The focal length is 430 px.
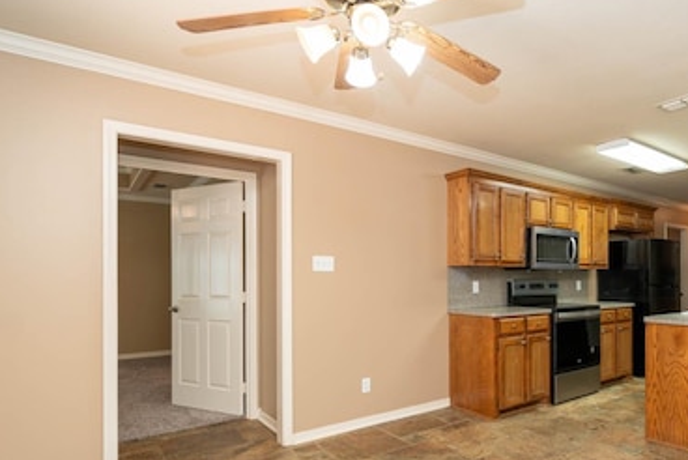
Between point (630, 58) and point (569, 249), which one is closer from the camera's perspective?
point (630, 58)

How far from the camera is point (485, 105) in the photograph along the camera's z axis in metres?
3.22

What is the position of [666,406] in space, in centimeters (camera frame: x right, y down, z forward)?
(238, 130, 277)

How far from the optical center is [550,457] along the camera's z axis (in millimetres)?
2645

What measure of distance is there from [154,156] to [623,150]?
4.23 meters

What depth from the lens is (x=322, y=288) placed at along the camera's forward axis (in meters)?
3.35

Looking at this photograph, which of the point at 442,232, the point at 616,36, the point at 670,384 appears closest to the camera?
the point at 616,36

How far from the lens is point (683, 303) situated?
6456mm

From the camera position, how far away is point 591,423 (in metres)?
3.24

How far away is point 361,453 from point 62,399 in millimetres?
1849

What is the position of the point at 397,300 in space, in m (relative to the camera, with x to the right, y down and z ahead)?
(0.50, 0.64, 3.69)

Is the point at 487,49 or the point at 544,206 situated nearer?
the point at 487,49

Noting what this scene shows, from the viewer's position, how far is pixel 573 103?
3121mm

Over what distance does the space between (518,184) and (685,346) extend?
2.06m

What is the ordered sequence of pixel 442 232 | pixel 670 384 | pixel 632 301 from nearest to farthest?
pixel 670 384 < pixel 442 232 < pixel 632 301

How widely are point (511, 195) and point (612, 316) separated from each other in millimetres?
1937

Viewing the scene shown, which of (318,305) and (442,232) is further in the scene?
(442,232)

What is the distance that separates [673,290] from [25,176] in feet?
22.7

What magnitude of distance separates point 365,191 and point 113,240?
185 cm

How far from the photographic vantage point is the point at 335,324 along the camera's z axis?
3.38 m

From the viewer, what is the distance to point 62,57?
2.72 metres

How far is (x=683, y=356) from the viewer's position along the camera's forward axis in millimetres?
2761

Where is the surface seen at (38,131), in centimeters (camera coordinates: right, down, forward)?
(-163, -50, 262)
